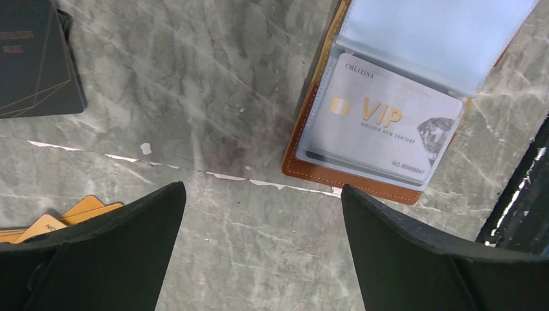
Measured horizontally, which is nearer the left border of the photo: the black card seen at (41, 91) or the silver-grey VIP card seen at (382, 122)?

the black card

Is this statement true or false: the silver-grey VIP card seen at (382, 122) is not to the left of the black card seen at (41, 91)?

true

